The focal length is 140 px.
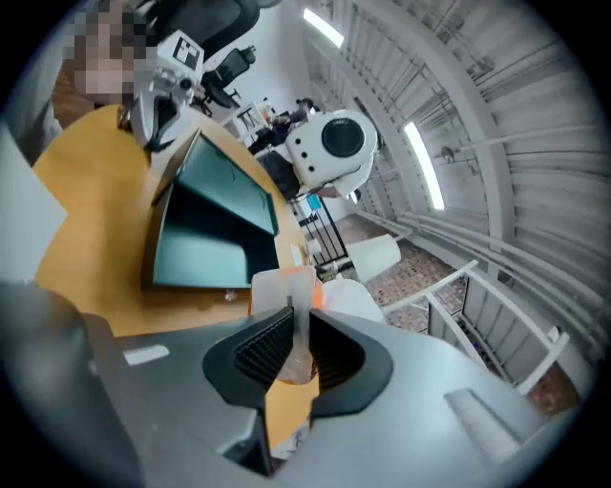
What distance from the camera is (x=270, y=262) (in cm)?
30.1

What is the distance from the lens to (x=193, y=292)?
0.524ft

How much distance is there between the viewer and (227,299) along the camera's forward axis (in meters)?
0.20

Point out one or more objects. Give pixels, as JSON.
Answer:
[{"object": "white round-headed machine", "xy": [328, 147]}, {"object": "tissue pack", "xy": [282, 283]}]
